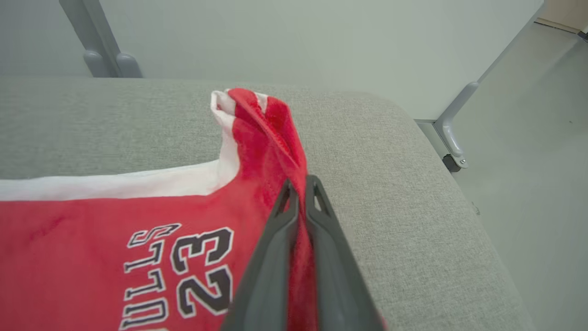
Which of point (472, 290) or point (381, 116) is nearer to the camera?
point (472, 290)

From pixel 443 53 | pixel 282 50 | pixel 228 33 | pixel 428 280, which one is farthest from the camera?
pixel 443 53

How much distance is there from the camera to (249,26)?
0.476m

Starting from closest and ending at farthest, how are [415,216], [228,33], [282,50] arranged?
[415,216] < [228,33] < [282,50]

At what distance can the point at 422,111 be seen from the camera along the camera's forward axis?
0.763 meters

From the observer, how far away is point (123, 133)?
20.8cm

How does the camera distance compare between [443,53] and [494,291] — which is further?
[443,53]

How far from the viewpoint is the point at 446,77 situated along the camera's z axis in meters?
0.662

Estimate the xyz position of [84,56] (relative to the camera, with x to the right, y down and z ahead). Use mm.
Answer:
(-459, -234, 473)

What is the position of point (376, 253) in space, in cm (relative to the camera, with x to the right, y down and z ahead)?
(6.8, 7.4, 18.8)

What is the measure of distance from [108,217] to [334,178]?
18.0 centimetres

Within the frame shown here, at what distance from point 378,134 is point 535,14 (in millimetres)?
638

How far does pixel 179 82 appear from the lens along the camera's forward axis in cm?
27.4

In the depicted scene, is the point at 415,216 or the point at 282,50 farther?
the point at 282,50

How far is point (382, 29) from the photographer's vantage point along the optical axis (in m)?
0.521

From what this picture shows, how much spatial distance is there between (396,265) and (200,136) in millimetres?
210

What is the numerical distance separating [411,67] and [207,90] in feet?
1.878

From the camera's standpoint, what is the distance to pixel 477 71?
65.7cm

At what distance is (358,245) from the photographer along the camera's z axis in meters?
0.188

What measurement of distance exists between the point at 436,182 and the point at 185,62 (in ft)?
1.805

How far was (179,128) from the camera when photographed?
0.735ft

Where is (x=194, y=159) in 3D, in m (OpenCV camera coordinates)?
(-0.091, -0.005, 0.204)

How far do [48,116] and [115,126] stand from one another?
2.65 inches
